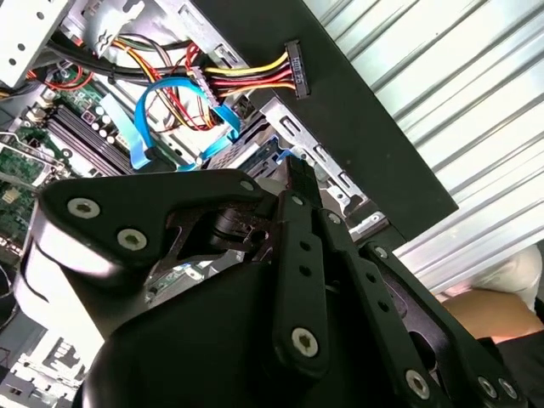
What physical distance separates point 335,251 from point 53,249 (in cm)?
7.6

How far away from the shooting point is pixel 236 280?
0.269ft

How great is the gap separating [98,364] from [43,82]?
0.987 feet

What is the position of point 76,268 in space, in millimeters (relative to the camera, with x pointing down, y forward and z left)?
(14, 69, 40)

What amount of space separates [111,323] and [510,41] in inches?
15.27

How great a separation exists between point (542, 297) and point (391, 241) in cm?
62.5

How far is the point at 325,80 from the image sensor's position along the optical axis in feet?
0.525

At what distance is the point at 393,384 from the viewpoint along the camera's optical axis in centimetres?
6.5

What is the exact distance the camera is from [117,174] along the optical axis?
1.175 ft

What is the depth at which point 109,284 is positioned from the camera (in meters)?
0.069

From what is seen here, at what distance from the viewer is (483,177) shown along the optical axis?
377 mm

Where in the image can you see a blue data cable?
(142, 119)

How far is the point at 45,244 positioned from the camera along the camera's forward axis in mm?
69

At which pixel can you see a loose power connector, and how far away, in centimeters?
(293, 69), 14.4 centimeters

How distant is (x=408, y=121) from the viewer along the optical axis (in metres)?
0.348

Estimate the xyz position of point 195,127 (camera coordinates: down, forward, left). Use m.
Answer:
(-0.063, 0.282, 0.063)

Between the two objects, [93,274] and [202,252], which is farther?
[202,252]

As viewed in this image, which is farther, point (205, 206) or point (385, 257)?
point (385, 257)

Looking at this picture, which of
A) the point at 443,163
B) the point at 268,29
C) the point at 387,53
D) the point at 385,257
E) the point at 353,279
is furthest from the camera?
the point at 443,163
